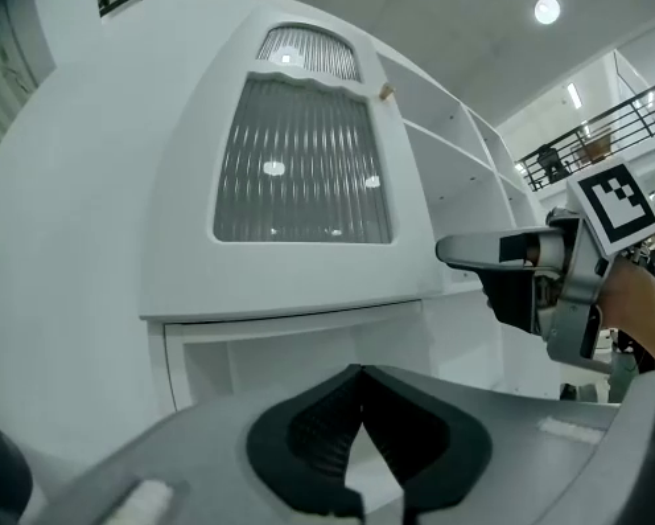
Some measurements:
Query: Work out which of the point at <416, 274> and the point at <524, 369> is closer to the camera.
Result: the point at <416, 274>
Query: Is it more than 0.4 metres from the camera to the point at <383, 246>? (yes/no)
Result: no
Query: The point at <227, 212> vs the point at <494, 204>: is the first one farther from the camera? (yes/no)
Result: no
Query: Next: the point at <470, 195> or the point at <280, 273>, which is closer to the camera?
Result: the point at <280, 273>
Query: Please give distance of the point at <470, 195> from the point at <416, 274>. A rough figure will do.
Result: 0.50 metres
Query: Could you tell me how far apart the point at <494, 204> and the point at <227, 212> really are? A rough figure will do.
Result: 0.62 metres
